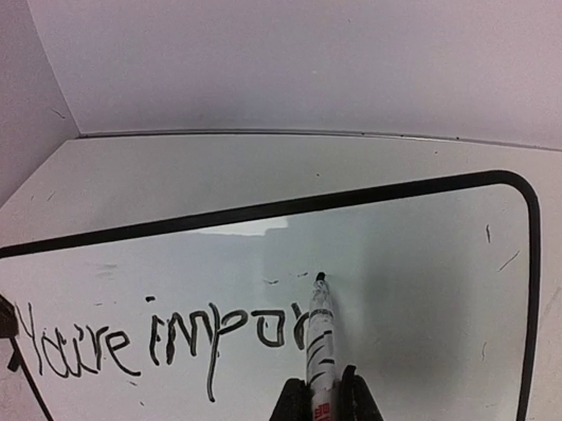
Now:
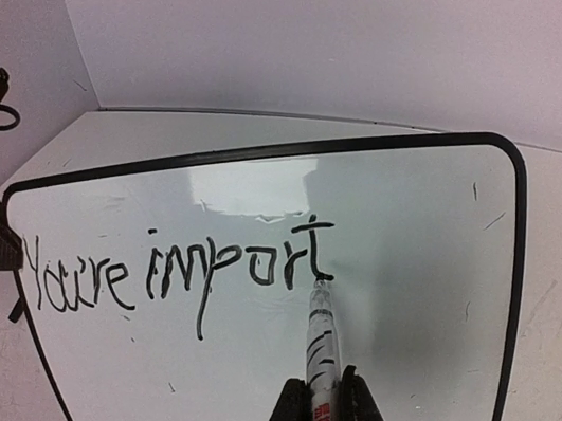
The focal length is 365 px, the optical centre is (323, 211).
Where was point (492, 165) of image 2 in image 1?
[505, 205]
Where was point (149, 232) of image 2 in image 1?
[147, 299]
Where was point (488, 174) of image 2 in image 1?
[501, 214]
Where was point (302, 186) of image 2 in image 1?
[305, 246]
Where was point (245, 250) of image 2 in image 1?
[250, 314]
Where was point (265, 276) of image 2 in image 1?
[274, 338]
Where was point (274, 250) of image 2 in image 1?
[282, 312]
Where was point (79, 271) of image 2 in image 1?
[78, 338]
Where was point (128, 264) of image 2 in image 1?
[128, 332]
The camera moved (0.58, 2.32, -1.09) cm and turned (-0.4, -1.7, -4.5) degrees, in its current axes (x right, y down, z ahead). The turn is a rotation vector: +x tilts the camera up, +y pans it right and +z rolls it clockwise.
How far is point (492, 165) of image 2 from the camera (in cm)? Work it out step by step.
In image 1: (505, 205)
Lens distortion: too large to triangulate
Depth by eye: about 15.2 cm
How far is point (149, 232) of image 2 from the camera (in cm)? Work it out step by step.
In image 1: (147, 299)
Lens distortion: too large to triangulate
Depth by eye: about 16.6 cm
